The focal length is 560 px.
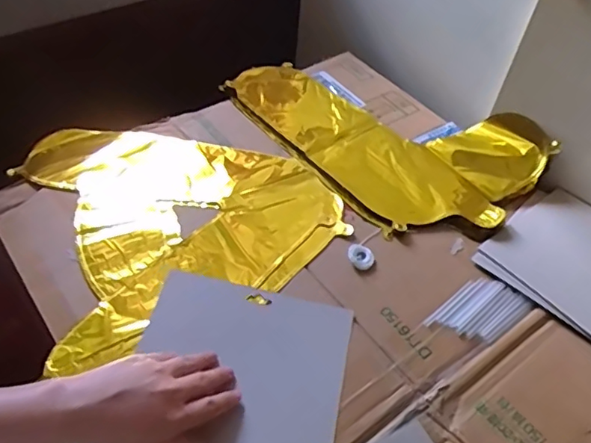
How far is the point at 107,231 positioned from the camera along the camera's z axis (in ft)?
2.05

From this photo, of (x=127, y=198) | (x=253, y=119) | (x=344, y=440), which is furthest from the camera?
(x=253, y=119)

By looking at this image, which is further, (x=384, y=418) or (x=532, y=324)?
(x=532, y=324)

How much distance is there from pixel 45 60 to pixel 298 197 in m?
0.63

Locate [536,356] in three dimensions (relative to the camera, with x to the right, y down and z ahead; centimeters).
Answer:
(23.6, 13.3, 55.7)

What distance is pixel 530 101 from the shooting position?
69.6cm

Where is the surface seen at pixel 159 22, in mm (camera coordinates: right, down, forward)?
(-257, -377, 1041)

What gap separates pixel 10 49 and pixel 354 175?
684 millimetres

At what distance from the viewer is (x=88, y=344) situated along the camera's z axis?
20.73 inches

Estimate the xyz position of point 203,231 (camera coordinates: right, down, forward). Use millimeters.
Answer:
(-104, 11, 619)

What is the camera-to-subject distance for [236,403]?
0.49 meters

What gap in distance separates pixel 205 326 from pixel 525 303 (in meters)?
0.34

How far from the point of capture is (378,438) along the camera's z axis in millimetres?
494

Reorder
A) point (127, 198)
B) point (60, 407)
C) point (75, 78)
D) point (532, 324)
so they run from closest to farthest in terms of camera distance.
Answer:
point (60, 407) → point (532, 324) → point (127, 198) → point (75, 78)

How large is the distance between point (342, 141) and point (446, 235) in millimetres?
191

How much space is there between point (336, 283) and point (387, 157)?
8.37 inches

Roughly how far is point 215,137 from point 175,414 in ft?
1.34

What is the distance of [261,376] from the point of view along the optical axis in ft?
1.78

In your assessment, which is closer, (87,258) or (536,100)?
(87,258)

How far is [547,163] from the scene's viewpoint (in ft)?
2.29

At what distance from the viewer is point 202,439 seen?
467mm

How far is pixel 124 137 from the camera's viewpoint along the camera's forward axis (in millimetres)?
732

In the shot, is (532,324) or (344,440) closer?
(344,440)
